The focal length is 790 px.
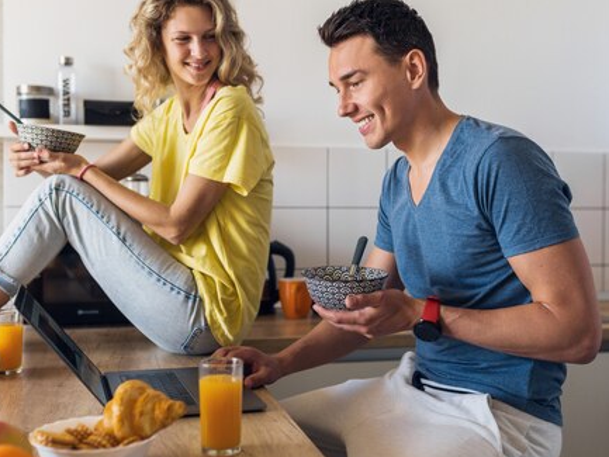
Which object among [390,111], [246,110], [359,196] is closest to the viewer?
[390,111]

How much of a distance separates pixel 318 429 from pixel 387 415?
0.56 ft

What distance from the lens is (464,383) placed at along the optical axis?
4.46 ft

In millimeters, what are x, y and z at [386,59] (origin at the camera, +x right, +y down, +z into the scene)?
(145, -299, 1410)

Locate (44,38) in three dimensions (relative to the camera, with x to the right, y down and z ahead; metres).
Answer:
(-0.75, -0.55, 2.29)

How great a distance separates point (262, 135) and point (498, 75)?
1177mm

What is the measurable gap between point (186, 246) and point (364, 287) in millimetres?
635

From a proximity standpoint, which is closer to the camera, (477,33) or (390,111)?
(390,111)

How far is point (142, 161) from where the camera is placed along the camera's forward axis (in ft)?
6.56

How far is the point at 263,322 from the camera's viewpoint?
2.14 meters

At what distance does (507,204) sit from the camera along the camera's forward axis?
1243 millimetres

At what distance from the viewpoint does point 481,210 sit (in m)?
1.30

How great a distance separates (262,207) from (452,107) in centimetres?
104

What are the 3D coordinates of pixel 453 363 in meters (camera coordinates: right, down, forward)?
(0.26, 0.23, 1.39)

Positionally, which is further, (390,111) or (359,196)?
(359,196)

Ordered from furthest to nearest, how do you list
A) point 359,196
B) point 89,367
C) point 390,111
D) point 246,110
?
point 359,196, point 246,110, point 390,111, point 89,367

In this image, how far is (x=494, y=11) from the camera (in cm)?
258

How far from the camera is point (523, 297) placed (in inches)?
52.1

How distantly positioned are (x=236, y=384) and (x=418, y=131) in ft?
2.16

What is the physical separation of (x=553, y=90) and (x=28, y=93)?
65.2 inches

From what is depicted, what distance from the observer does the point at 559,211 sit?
1222 mm

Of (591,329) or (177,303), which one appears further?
(177,303)

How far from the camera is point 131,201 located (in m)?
1.63
